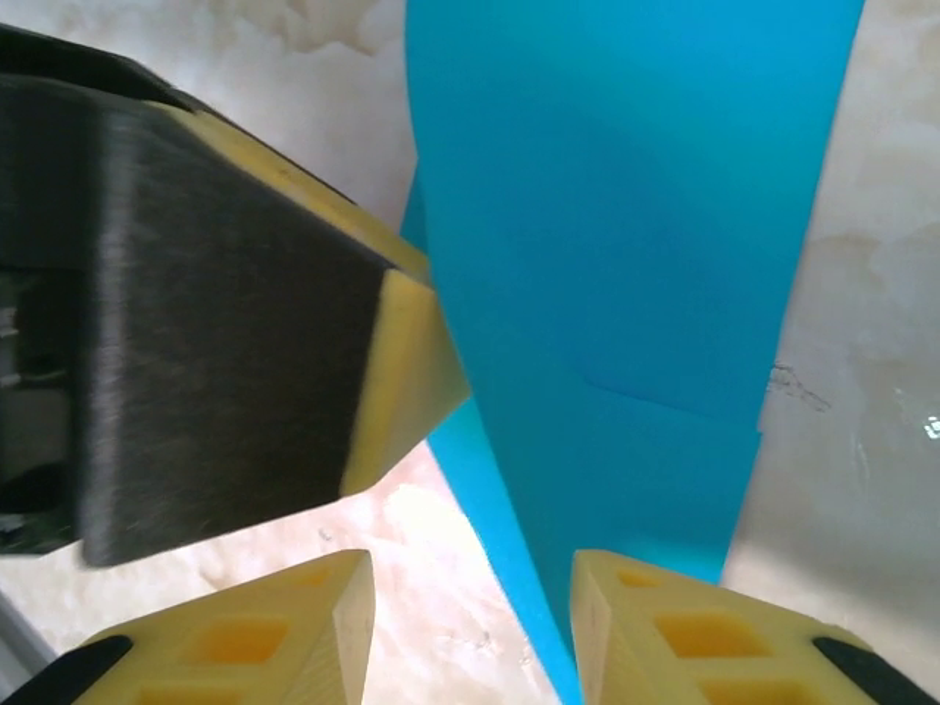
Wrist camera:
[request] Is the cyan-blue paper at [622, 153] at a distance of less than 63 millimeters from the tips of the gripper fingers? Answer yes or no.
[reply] No
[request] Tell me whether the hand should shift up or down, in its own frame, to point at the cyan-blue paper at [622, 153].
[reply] Up
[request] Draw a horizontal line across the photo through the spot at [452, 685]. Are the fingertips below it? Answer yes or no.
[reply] No
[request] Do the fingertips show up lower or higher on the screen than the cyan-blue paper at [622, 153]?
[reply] Lower
